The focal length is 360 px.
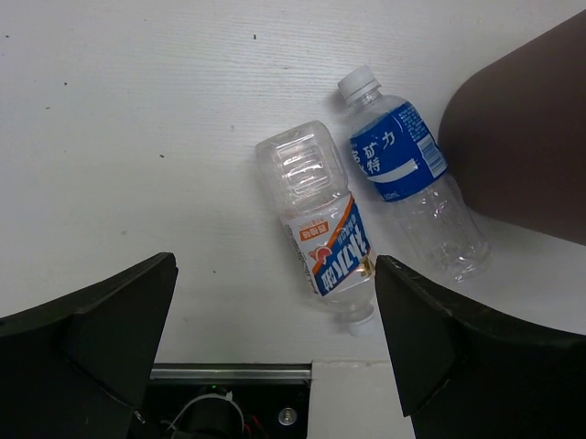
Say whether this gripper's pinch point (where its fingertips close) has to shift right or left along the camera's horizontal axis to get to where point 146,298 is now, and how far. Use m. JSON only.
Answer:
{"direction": "left", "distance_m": 0.042}

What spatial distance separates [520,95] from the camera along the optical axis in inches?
9.74

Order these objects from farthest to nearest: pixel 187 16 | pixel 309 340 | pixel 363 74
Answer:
pixel 309 340 > pixel 187 16 > pixel 363 74

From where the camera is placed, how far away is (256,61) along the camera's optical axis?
1.085 feet

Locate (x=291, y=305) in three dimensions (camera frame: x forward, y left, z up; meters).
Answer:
(0.367, -0.006, -0.084)

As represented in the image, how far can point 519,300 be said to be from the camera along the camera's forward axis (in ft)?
1.268

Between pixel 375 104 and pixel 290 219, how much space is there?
0.119m

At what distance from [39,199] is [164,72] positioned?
0.545 feet

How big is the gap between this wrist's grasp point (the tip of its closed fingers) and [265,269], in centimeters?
21.2

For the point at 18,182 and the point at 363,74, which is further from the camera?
the point at 18,182

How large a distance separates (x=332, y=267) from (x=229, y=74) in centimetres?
19.9

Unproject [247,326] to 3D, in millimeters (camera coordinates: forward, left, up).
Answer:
(366, 39, -106)

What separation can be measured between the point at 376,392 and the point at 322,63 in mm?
343

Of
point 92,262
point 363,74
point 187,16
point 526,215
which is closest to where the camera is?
point 526,215

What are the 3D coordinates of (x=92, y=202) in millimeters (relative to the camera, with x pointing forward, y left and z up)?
(336, 183, 19)

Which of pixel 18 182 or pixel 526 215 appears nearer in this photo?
pixel 526 215

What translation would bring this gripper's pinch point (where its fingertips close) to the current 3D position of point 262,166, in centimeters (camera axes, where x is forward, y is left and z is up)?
(14.4, 1.4, 6.2)

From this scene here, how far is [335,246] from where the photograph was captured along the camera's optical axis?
295mm

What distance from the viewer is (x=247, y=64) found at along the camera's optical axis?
1.084 feet

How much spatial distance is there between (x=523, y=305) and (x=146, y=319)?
16.16 inches

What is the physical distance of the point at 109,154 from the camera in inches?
13.05

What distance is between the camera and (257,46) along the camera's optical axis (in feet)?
1.079

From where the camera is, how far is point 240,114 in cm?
33.6

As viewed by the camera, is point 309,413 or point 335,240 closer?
point 335,240

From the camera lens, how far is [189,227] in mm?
347

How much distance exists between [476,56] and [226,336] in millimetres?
372

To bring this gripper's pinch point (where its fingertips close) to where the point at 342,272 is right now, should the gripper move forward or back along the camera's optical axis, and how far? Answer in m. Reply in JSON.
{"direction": "forward", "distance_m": 0.150}
